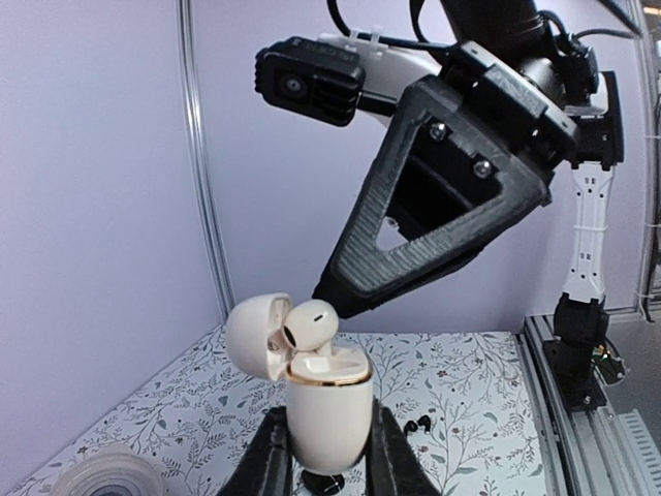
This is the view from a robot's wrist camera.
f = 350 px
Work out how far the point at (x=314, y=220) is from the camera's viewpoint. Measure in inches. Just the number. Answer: 30.4
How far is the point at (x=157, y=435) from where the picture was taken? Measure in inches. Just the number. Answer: 18.3
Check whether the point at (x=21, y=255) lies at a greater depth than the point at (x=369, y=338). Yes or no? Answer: no
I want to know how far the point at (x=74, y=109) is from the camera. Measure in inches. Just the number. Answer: 19.2
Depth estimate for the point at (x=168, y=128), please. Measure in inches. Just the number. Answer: 28.8
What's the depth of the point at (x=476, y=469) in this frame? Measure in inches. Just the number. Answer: 13.6
